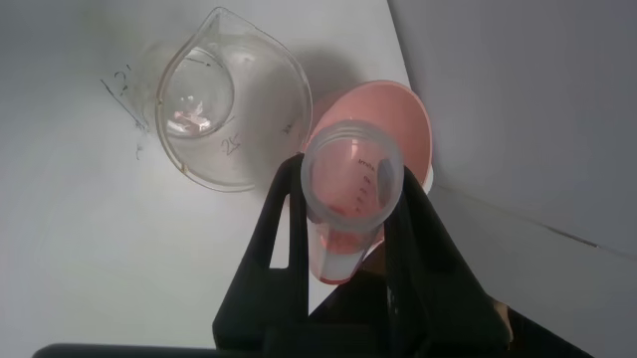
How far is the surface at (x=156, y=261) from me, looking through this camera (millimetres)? ~264 millimetres
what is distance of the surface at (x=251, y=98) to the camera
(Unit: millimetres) ~266 millimetres
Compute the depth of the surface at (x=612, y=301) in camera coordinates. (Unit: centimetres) ~36.4 centimetres
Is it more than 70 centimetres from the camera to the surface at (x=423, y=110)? No
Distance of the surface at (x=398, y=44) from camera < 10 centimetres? No
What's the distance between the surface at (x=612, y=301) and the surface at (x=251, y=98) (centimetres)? ~45.2 centimetres
